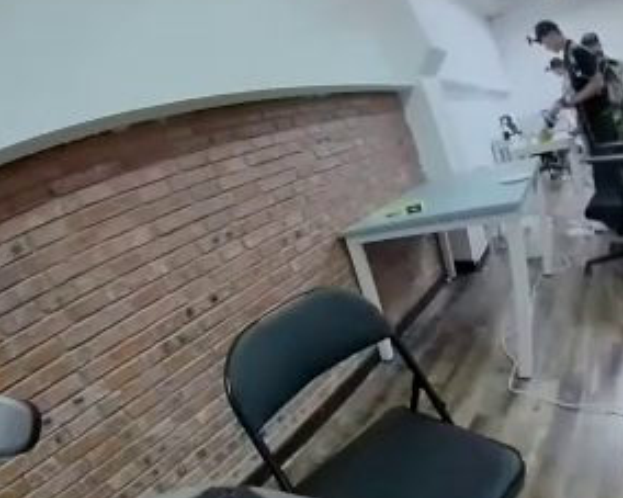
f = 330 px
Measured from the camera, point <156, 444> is 33.5 inches away.
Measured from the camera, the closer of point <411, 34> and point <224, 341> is point <224, 341>.
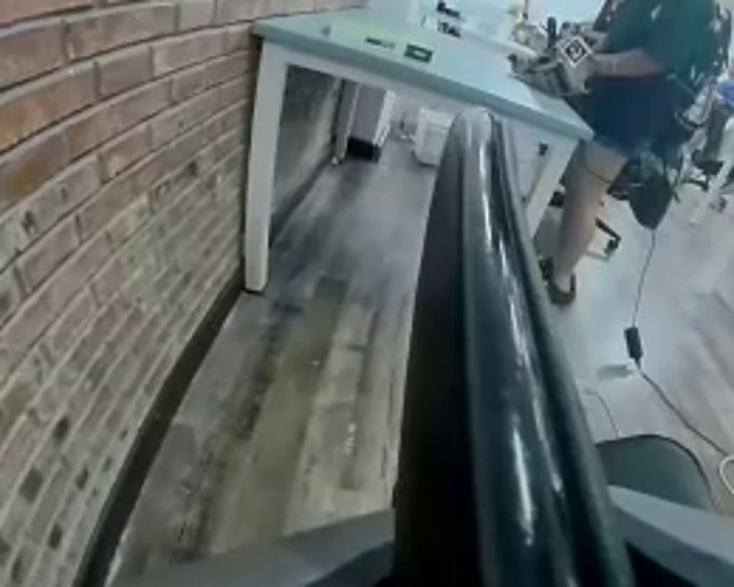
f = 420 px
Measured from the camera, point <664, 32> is 34.4 inches away.
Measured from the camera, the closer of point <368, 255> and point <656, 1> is point <656, 1>.
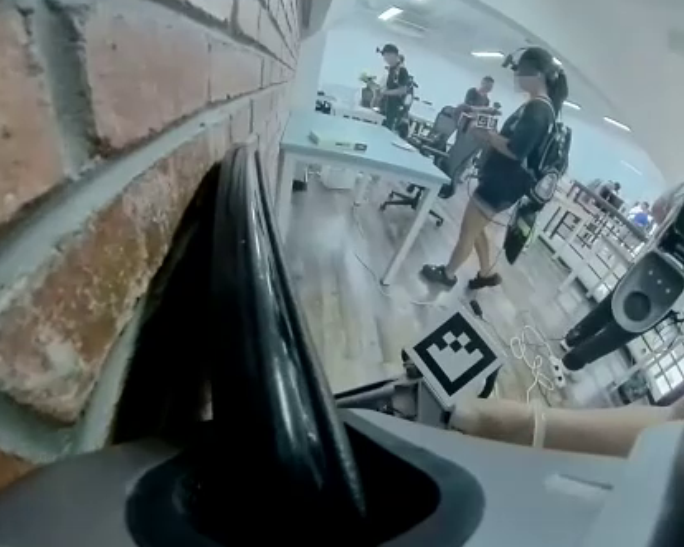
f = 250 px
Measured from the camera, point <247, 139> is 11.2 inches away.
